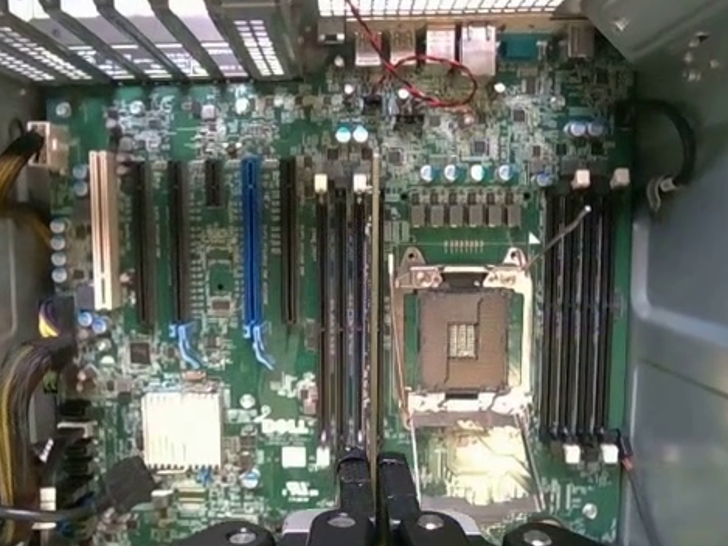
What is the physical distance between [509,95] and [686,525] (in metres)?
0.228

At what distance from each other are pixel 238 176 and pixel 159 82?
0.220 ft

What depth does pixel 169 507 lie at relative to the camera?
34.5cm

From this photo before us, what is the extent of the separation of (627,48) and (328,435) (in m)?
0.242

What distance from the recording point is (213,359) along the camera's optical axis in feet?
1.117

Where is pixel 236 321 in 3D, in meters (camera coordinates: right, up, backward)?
(-0.072, -0.028, -0.340)

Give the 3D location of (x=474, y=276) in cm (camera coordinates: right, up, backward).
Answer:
(6.0, -0.2, -34.0)

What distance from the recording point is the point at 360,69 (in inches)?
12.86

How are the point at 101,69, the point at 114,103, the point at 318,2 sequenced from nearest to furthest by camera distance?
1. the point at 318,2
2. the point at 101,69
3. the point at 114,103

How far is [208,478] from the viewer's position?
0.343 meters

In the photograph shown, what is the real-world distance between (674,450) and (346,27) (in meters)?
0.259

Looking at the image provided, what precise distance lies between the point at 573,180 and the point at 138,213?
0.231 m

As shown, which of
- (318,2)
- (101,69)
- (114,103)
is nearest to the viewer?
(318,2)

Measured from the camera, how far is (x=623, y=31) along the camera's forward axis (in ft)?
0.897

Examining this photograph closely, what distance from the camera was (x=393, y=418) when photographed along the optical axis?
1.129 ft

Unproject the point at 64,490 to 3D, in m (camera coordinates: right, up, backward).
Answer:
(-0.167, -0.121, -0.323)

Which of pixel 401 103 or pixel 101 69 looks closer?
pixel 101 69

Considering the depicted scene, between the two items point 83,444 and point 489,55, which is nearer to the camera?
point 489,55

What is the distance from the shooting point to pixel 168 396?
33.4 centimetres

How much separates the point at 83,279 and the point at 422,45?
0.225m

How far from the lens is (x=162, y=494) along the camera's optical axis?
343 millimetres

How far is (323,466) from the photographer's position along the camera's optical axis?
342mm
